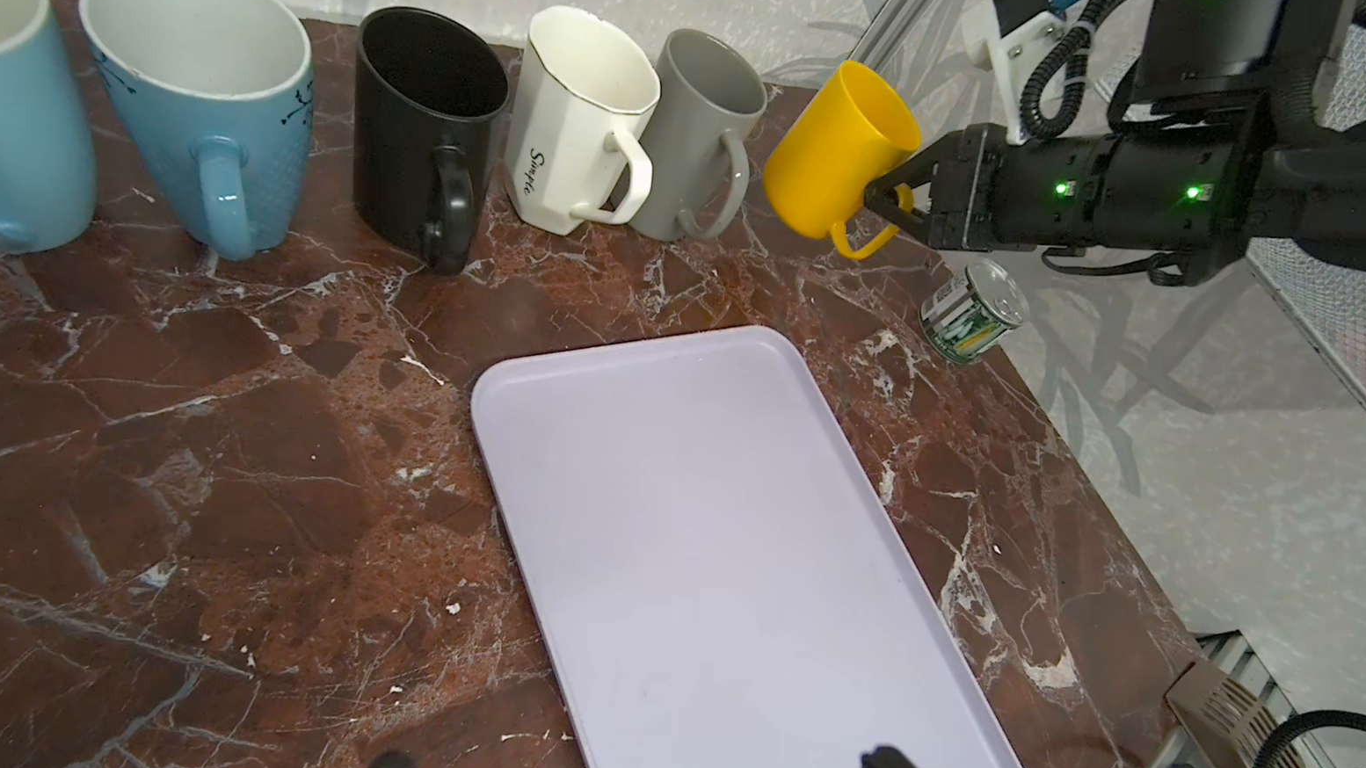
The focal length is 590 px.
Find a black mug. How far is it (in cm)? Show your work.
Position in the image: (429, 71)
Opposite edges: (354, 137), (493, 143)
Apparent size = √((493 - 354)² + (143 - 137)²) = 139 px
Real size ≈ 7.8 cm
Depth = focal length × real size / apparent size = 590 × 7.8 / 139 = 33.1 cm
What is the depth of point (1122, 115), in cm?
32.0
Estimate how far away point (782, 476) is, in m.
0.424
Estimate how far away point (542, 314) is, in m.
0.403
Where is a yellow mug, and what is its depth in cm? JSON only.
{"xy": [851, 137], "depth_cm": 42.4}
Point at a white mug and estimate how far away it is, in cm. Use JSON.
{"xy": [582, 112], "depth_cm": 34.2}
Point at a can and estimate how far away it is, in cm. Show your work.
Position in the image: (980, 306)
Opposite edges: (931, 343), (1012, 280)
Apparent size = √((1012 - 931)² + (343 - 280)²) = 103 px
Real size ≈ 9.5 cm
Depth = focal length × real size / apparent size = 590 × 9.5 / 103 = 54.4 cm
